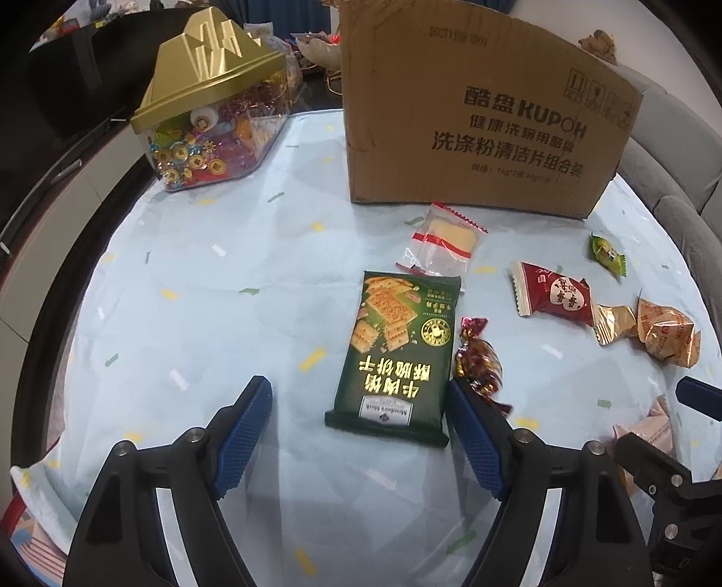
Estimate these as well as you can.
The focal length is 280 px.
Prompt: For this photo, is the gold-lidded candy jar at (212, 118) or the foil-wrapped candy at (479, 361) closer to the camera?
Response: the foil-wrapped candy

Prompt: For this photo, is the green cracker packet at (397, 352) or the light blue tablecloth at (203, 294) closer to the camera?
Response: the green cracker packet

Prompt: For this photo, is the point at (210, 402) or the point at (385, 172) closer to the camera?
Response: the point at (210, 402)

Prompt: For this photo, is the point at (186, 162) or the point at (543, 188) closer to the camera?
Response: the point at (543, 188)

Prompt: the depth at the point at (155, 330), in centimeters?
Response: 13.9 centimeters

